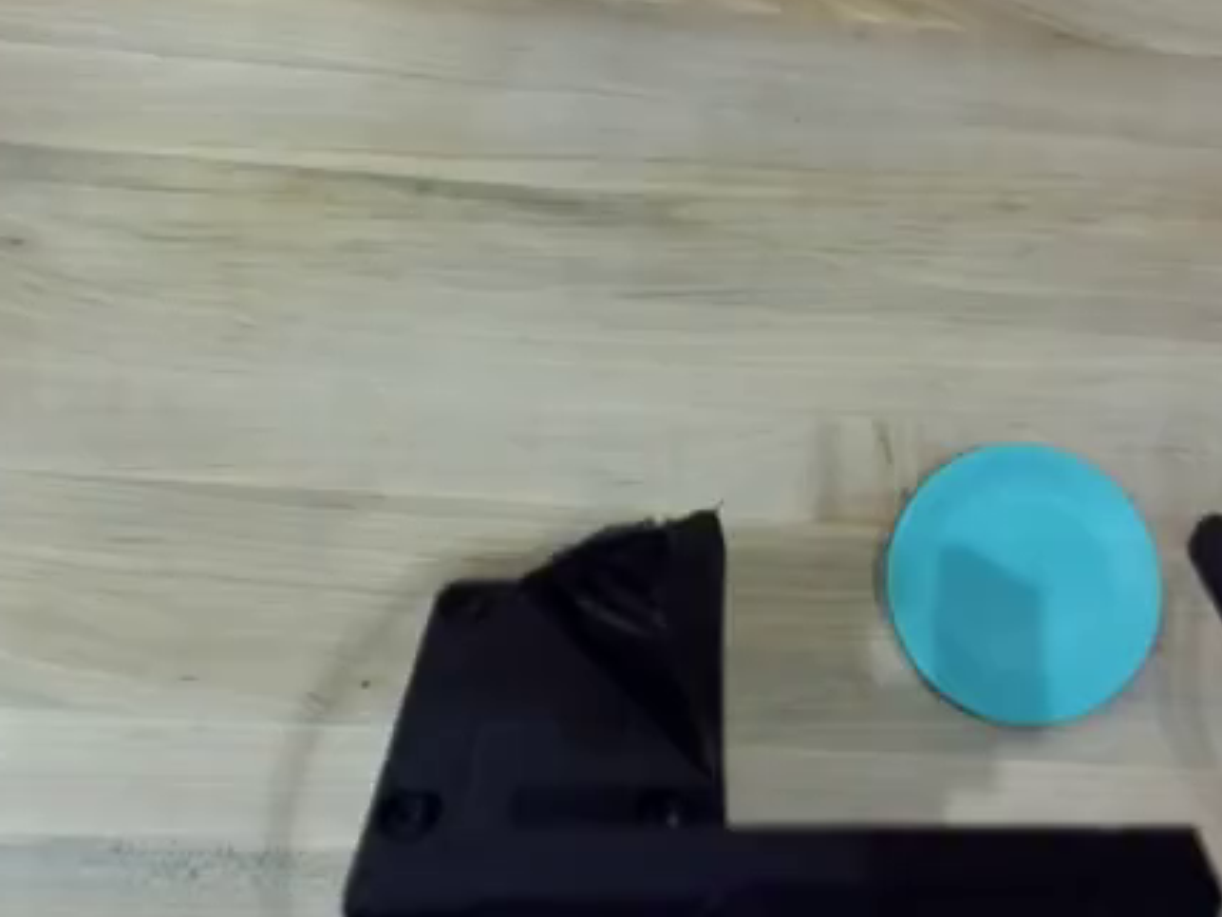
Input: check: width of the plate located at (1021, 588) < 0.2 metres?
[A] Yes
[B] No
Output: [A] Yes
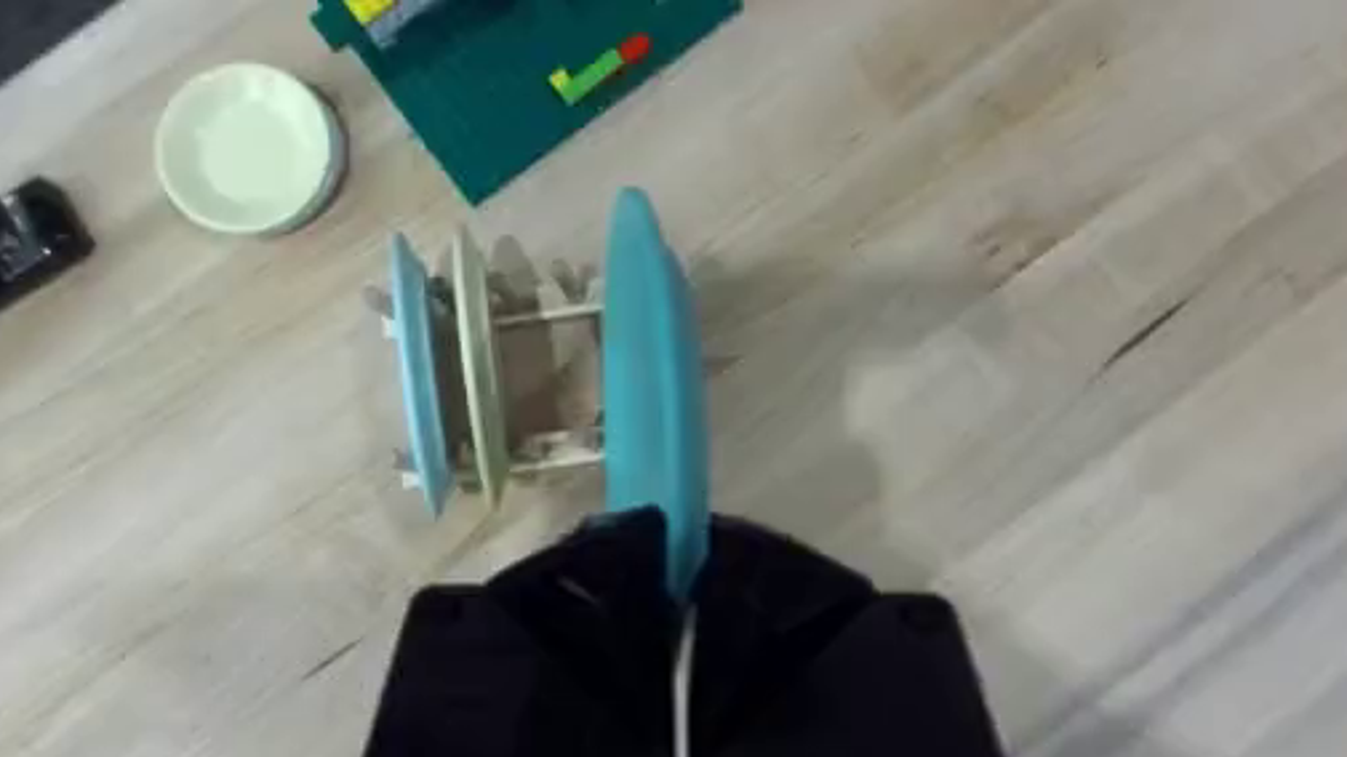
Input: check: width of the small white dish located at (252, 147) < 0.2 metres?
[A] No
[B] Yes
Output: [B] Yes
